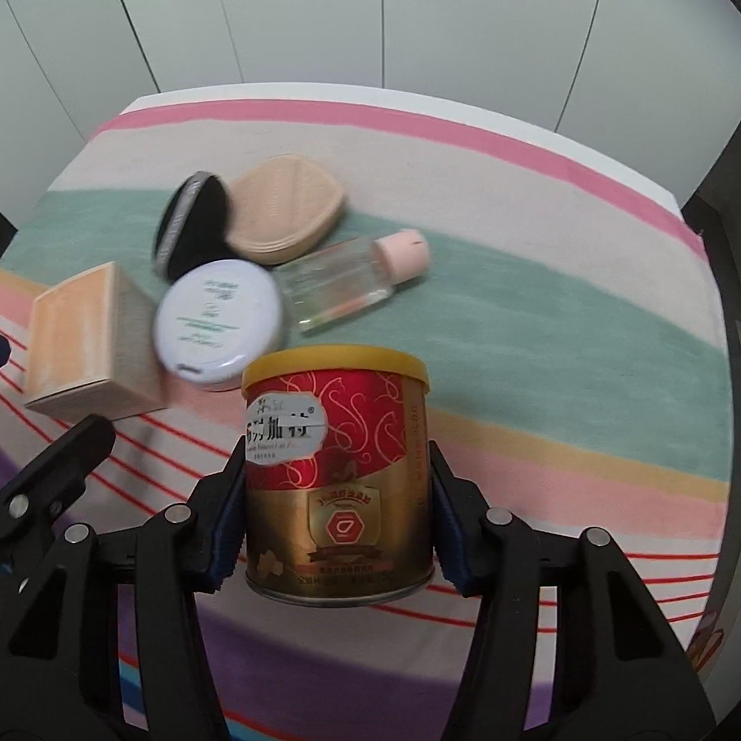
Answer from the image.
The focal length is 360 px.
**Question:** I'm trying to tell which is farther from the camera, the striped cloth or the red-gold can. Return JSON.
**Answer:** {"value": "striped cloth"}

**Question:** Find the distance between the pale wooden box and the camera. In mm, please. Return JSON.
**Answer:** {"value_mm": 104}

